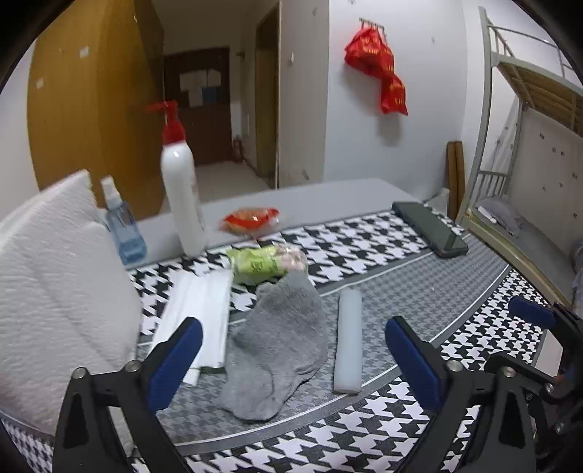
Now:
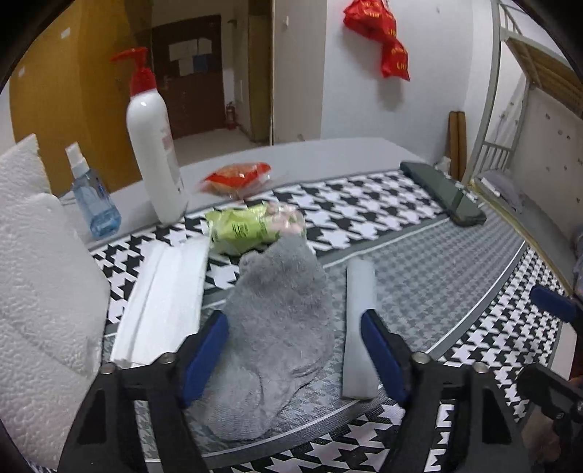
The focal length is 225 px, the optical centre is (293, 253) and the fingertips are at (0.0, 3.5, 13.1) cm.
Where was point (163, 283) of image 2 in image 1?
[193, 305]
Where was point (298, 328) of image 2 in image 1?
[301, 339]
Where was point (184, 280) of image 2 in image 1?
[211, 303]
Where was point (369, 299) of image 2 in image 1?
[356, 320]
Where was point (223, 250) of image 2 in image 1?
[242, 281]
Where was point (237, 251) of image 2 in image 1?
[253, 282]
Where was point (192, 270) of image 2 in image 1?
[218, 296]
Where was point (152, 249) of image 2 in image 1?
[181, 277]
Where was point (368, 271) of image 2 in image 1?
[356, 298]
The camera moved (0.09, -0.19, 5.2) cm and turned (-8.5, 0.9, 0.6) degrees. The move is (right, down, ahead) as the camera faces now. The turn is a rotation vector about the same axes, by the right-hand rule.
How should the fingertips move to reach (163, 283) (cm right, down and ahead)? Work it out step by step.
In image 1: (193, 305)
Lens distortion: too large to triangulate
Estimated depth ~ 15.7 cm
Right of the camera ~ -10.3 cm
Down from the camera ~ 2.5 cm
From the fingertips = (right, down, depth) - fingertips = (-10.3, 2.5, 15.7) - (0.0, 3.5, 13.1) = (-10.3, -1.0, 2.6) cm
Would the fingertips close on that exact spot? no
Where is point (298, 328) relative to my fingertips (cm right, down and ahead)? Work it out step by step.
In image 1: (301, 339)
Lens distortion: too large to triangulate
Estimated depth ~ 12.8 cm
Right of the camera ~ 0.3 cm
Down from the camera ~ 4.5 cm
From the fingertips = (right, down, depth) - fingertips = (0.3, 4.5, 12.8) - (0.0, 3.5, 13.1) = (0.3, 1.0, -0.3) cm
Would the fingertips close on that exact spot? yes
